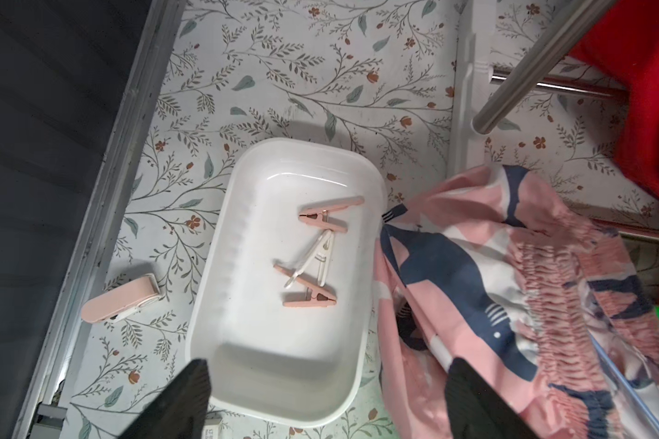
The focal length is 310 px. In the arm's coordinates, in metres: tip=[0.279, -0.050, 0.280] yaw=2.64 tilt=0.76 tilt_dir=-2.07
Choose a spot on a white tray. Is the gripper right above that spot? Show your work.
White tray: at (284, 357)
Going straight down, the gripper lands at: (325, 318)
Offset right in the picture ≈ -0.044 m
Offset up in the picture ≈ -0.038 m
Picture right, in the arm's axes = (cos(yaw), sin(yaw)) = (cos(2.64), sin(2.64)) = (-0.877, 0.481)
Picture up, in the arm's axes = (-sin(yaw), cos(yaw)) = (-0.481, -0.877)
Move = offset right × picture right + offset up × picture up = -0.044 × (-0.877, 0.481) + (-0.038) × (-0.481, -0.877) = (0.057, 0.012) m
Target = tip + move = (0.279, -0.050) + (0.057, 0.012) = (0.336, -0.038) m
Distance to move = √(0.057² + 0.012²) = 0.058 m
Lined up (within 0.02 m)? 0.058 ≥ 0.02, so no
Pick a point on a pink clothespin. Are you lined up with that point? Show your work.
Pink clothespin: at (314, 216)
Going straight down, the gripper lands at: (325, 318)
Offset right in the picture ≈ -0.013 m
Offset up in the picture ≈ 0.106 m
Picture right, in the arm's axes = (cos(yaw), sin(yaw)) = (cos(2.64), sin(2.64)) = (-0.877, 0.481)
Picture up, in the arm's axes = (-sin(yaw), cos(yaw)) = (-0.481, -0.877)
Move = offset right × picture right + offset up × picture up = -0.013 × (-0.877, 0.481) + 0.106 × (-0.481, -0.877) = (-0.040, -0.099) m
Target = tip + move = (0.279, -0.050) + (-0.040, -0.099) = (0.239, -0.149) m
Distance to move = √((-0.040)² + (-0.099)²) = 0.107 m
Lined up (within 0.02 m)? 0.107 ≥ 0.02, so no
